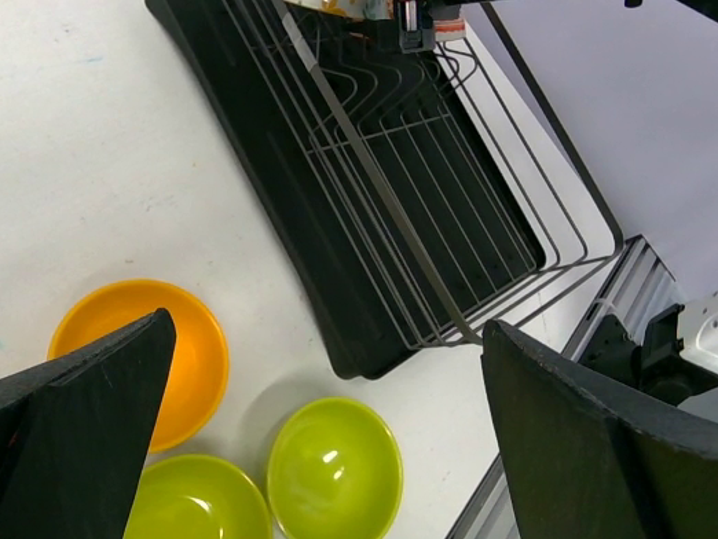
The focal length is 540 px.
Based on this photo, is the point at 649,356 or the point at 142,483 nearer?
the point at 142,483

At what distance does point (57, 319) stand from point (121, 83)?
8.39 inches

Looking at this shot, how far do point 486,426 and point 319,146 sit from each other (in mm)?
326

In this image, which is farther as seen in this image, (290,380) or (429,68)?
(429,68)

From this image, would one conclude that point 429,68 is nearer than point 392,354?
No

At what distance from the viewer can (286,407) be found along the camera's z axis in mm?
443

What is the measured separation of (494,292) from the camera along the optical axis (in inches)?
21.14

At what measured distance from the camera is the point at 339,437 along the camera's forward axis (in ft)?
1.404

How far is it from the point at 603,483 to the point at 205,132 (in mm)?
468

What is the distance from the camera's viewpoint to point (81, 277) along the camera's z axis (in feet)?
1.278

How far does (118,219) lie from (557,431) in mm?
398

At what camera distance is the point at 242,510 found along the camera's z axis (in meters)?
0.368

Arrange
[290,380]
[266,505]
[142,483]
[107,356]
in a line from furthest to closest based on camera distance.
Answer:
[290,380], [266,505], [142,483], [107,356]

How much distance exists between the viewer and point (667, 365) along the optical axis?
0.560 m

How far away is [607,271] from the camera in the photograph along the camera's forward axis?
2.514 feet

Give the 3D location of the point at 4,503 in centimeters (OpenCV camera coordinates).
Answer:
(-5.2, 3.4, 7.7)

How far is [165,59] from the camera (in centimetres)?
48.6

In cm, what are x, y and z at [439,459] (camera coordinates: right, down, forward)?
(7.5, 17.9, 50.8)

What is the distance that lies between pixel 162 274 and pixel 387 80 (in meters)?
0.271

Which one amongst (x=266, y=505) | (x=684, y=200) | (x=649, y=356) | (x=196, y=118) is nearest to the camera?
(x=266, y=505)

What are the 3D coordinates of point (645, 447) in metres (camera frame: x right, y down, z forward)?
(0.036, 0.023, 0.068)

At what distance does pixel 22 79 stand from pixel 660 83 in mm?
728

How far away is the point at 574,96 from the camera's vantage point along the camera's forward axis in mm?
781
